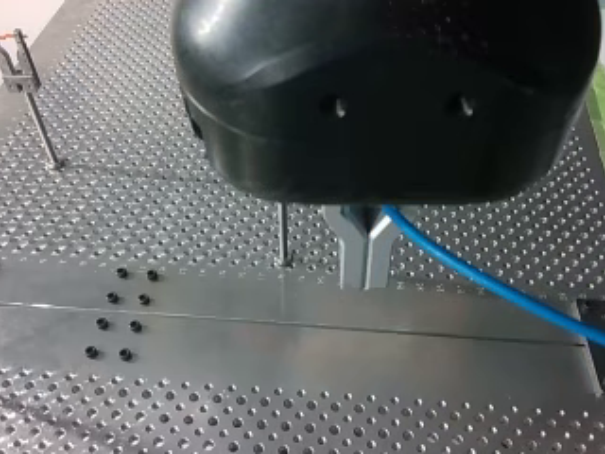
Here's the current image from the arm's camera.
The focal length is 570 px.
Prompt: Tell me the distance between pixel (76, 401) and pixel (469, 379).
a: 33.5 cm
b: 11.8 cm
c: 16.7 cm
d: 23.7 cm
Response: a

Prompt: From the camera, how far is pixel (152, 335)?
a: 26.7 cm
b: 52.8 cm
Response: b

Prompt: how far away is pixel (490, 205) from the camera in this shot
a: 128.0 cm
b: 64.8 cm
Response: b

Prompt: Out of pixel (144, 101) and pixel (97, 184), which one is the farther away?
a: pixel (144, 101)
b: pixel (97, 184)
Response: a

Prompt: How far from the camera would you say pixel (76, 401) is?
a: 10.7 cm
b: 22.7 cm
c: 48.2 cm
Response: c

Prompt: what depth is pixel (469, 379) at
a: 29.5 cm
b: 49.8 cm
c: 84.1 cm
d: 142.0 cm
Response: b

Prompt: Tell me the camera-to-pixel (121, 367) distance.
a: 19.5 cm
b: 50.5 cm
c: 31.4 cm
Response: b

